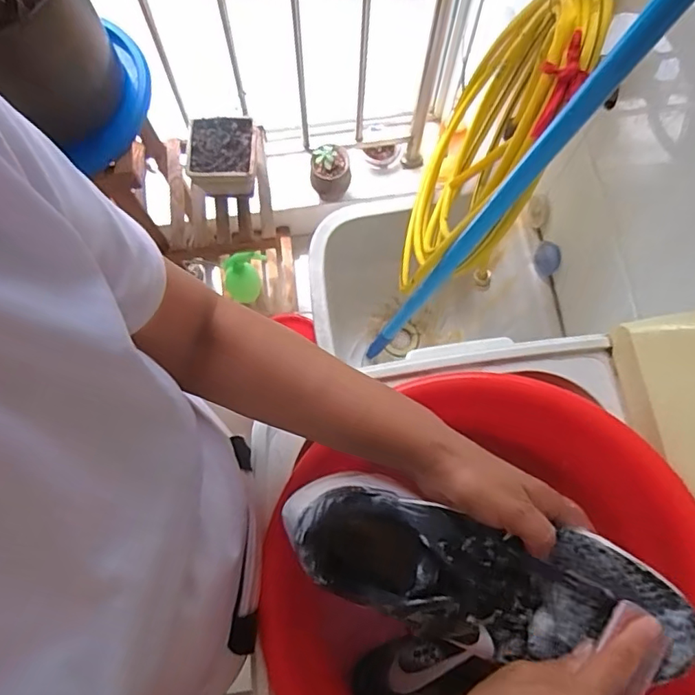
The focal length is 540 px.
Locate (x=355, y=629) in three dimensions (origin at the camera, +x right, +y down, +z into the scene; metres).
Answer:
(0.007, 0.274, 0.509)

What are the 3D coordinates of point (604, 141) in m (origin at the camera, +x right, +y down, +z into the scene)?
(0.365, -0.291, 0.808)

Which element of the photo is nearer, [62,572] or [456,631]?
[62,572]

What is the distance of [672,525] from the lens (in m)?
0.438

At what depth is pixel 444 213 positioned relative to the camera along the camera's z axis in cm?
97.2

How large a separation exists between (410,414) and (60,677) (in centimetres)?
26.0

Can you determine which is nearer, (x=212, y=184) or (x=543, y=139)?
(x=543, y=139)

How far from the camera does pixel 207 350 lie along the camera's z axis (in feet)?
1.275

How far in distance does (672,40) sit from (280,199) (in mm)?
863

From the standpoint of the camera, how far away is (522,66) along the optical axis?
88.2 cm

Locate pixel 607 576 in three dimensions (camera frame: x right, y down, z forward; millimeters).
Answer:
(182, 162, 379)

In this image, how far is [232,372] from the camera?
0.394 m

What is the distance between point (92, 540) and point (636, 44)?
21.27 inches

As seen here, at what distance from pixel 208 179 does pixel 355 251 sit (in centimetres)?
33.2

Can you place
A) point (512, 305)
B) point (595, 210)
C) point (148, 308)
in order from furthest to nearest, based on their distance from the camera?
point (512, 305) → point (595, 210) → point (148, 308)

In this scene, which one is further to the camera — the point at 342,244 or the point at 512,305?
the point at 342,244

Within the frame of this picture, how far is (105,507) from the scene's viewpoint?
9.68 inches

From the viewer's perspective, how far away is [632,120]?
2.515 feet

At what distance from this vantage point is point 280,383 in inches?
15.66

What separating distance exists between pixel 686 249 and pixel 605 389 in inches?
16.59

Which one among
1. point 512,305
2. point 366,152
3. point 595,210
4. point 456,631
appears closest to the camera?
point 456,631

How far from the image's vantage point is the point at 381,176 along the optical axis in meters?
1.382

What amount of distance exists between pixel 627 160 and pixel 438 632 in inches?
28.53
